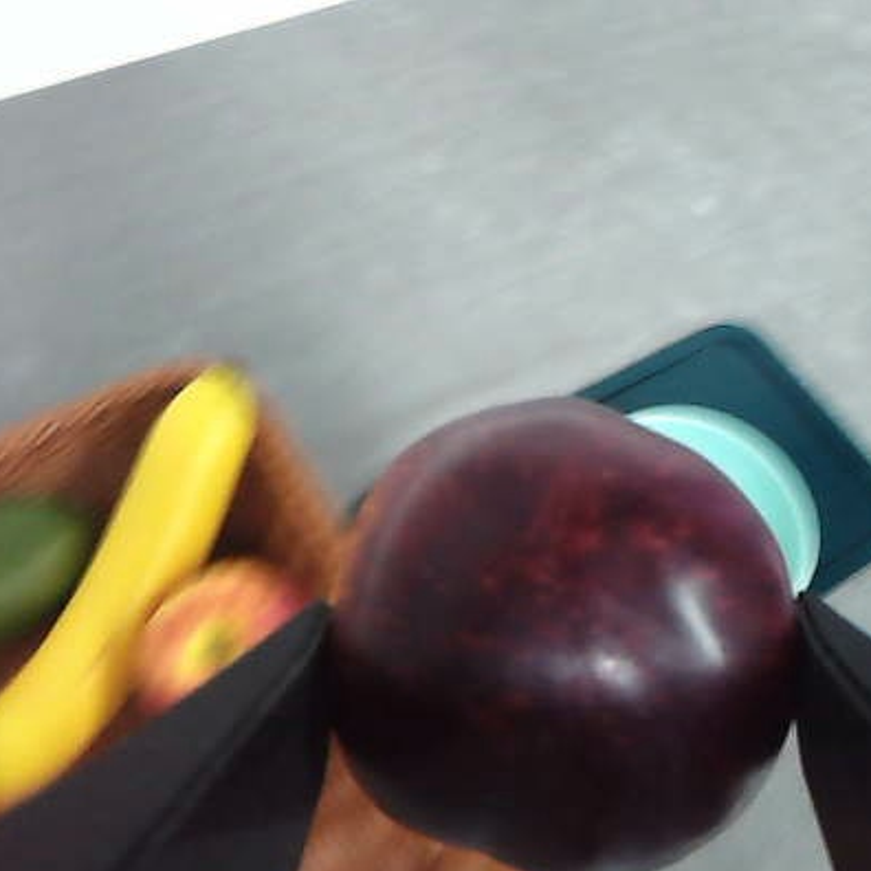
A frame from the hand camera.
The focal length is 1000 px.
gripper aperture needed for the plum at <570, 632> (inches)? 2.0 inches
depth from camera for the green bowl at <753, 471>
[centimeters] 49.5 centimeters
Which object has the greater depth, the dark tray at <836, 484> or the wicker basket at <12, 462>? the dark tray
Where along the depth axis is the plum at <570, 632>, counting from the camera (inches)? 3.9 inches
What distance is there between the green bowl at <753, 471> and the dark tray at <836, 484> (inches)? 3.1 inches
